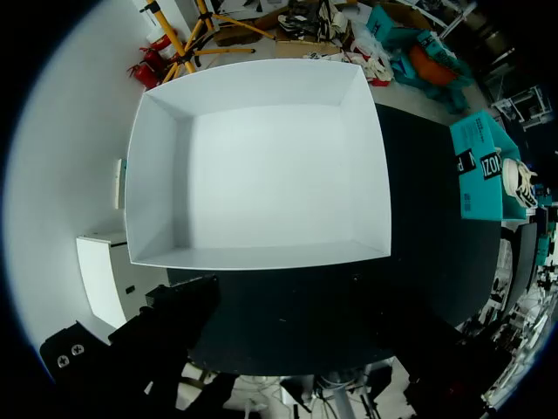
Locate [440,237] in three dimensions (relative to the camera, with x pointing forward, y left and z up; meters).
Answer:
(0.350, -0.408, -0.060)

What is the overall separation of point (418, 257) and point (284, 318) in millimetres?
340

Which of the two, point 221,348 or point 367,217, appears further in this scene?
point 221,348

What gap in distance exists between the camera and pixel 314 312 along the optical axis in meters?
0.35

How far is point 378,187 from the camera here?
0.23m

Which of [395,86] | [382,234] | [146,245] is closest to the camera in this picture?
[382,234]

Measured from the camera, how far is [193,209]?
0.34 m

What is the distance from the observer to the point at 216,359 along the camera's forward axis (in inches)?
13.74

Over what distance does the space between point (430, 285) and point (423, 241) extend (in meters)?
0.14

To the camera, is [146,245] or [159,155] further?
[159,155]

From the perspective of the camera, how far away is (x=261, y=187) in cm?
34.3

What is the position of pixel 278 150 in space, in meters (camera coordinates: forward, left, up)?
(0.342, 0.011, 0.124)

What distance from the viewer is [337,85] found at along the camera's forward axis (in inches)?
10.38

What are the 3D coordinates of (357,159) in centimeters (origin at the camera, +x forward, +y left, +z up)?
(29.2, -12.6, 9.6)

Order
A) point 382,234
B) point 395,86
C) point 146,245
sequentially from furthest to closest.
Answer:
point 395,86, point 146,245, point 382,234

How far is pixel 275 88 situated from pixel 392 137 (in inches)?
11.07

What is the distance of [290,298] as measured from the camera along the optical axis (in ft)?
1.14

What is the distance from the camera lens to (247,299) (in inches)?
13.66

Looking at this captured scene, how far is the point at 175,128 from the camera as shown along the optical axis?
1.092 feet

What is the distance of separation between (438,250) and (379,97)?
4.395ft

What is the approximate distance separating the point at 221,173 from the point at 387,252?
317 millimetres

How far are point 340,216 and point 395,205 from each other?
5.28 inches

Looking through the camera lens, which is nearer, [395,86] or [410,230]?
[410,230]
